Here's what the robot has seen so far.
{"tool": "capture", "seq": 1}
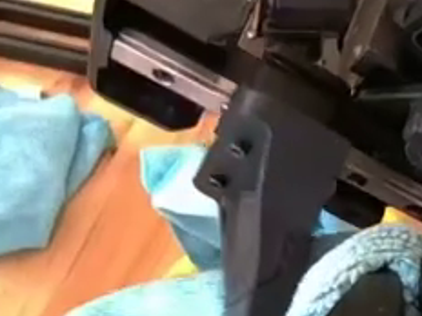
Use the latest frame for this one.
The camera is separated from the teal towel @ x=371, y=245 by 9.8 cm.
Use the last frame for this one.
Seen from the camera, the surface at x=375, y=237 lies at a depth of 10.0 cm.
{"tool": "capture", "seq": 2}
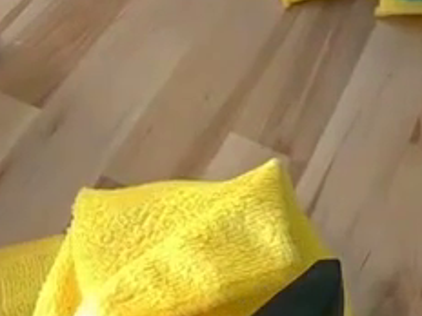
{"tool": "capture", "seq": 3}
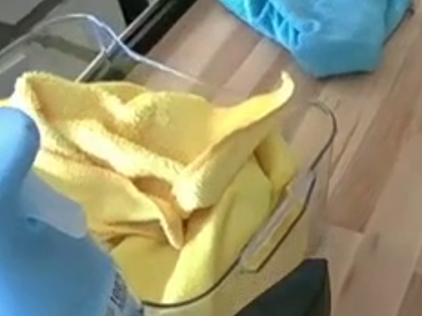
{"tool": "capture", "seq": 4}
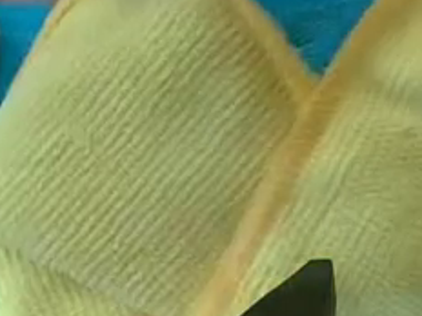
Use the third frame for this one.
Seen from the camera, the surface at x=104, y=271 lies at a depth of 24.3 cm.
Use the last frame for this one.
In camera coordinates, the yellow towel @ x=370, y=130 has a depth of 11.2 cm.
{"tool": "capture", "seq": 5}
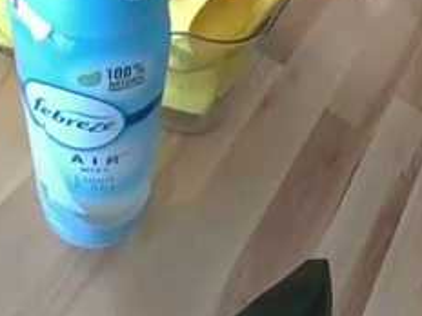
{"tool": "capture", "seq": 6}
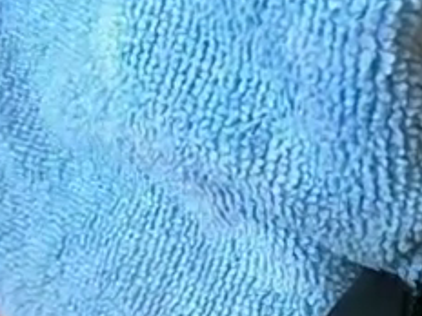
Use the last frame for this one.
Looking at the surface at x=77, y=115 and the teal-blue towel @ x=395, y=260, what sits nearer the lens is the teal-blue towel @ x=395, y=260.
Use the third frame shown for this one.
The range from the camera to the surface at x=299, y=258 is 39.5 cm.
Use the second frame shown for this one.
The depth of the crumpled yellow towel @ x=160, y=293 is 21.9 cm.
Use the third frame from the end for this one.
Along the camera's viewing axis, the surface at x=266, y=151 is 11.9 cm out.
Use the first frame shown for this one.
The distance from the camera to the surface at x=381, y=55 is 14.7 cm.
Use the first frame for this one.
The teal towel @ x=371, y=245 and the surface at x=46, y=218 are 41.8 cm apart.
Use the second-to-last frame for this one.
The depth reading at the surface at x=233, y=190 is 40.3 cm.
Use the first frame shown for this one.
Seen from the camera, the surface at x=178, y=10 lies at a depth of 15.2 cm.
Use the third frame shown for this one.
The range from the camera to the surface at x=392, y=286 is 39.3 cm.
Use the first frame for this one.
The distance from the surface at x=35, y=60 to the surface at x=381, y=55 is 54.8 cm.
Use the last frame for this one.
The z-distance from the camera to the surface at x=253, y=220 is 11.2 cm.
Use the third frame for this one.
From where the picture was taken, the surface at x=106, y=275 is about 24.4 cm away.
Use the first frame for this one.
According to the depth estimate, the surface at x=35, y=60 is 64.8 cm from the camera.
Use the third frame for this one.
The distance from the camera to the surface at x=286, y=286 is 9.0 cm.
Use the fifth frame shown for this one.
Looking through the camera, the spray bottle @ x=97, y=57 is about 22.8 cm away.
